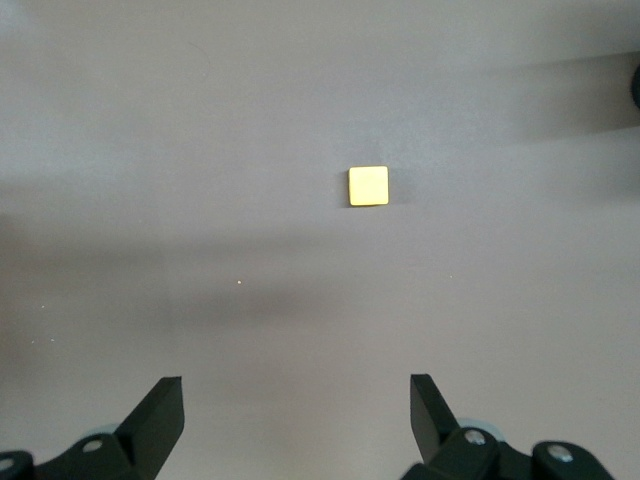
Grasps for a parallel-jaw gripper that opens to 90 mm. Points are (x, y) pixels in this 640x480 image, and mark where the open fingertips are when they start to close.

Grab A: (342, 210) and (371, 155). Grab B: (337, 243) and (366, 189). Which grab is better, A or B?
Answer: A

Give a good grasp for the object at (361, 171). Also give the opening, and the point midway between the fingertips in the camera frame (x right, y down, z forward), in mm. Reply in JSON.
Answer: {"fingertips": [[341, 186], [391, 185]], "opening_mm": 68, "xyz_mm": [60, -76, 530]}

